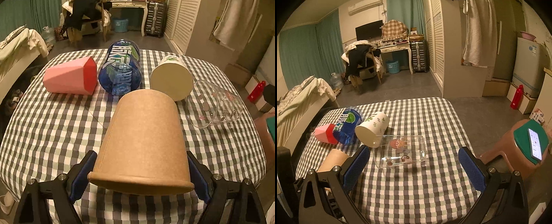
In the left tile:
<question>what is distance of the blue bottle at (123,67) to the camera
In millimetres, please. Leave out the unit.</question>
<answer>157</answer>
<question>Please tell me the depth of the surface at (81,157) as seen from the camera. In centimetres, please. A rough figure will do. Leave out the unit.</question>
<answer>13</answer>
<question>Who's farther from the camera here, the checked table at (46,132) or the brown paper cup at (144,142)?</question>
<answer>checked table</answer>
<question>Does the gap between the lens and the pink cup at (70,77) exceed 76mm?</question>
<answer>yes</answer>
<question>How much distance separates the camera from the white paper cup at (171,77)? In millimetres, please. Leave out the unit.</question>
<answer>175</answer>
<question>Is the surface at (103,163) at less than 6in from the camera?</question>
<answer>yes</answer>
